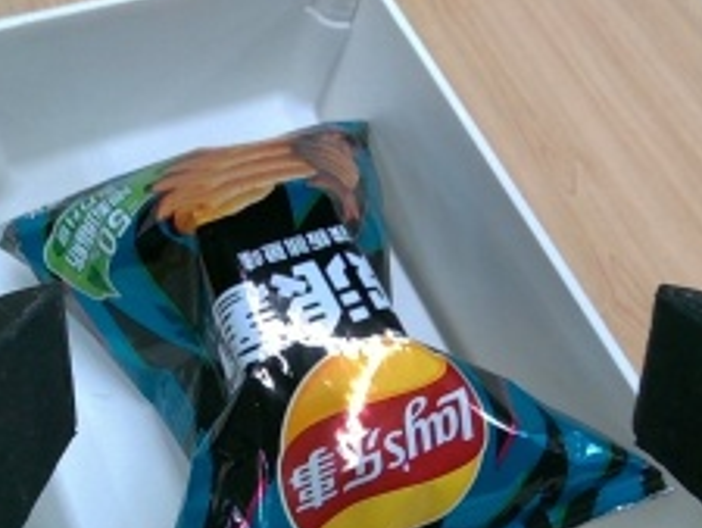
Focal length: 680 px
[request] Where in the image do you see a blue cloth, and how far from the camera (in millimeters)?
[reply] I can't spot any blue cloth.
[request] What is the distance between the chip bag seen at 322,413 and the spot at pixel 110,4, measured point to point? Use millimeters.
[reply] 178 mm
[request] What's the depth of the spot at pixel 154,482 in this frame? Use millimeters.
[reply] 252 mm
[request] Tell me the distance between the white tray seen at 151,70 and the spot at pixel 522,101. Use millimeters.
[reply] 204 mm
